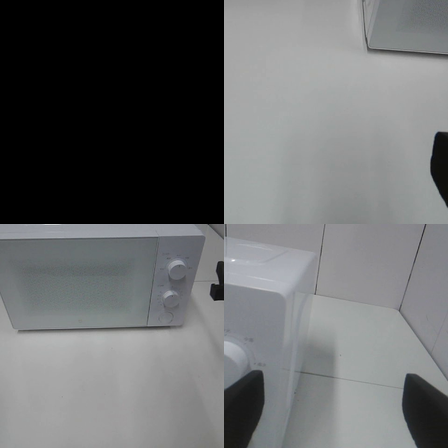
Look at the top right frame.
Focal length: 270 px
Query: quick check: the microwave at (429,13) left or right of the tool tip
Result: Easy: right.
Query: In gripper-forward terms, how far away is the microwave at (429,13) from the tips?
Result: Looks like 35.5 cm.
